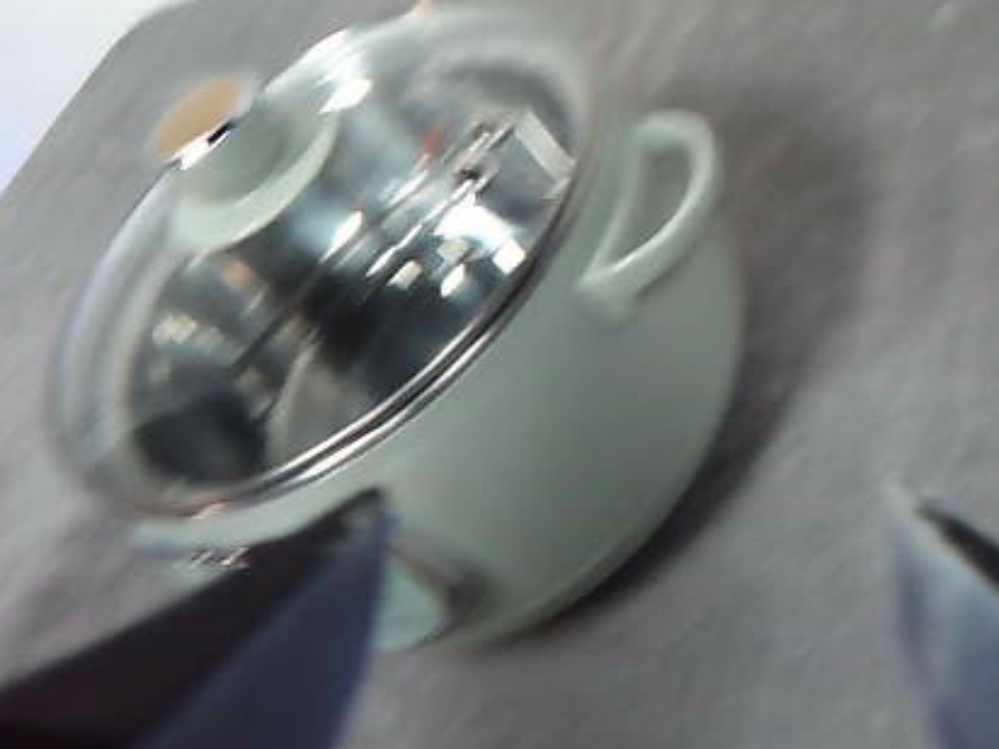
Input: With the camera turning rightward, would whatever is at the centre of the current view leave the shot earlier or later than the lid?
Output: later
Input: Once the photo is flipped top to bottom, which side of the frame holds the lid, left or right?
Output: left
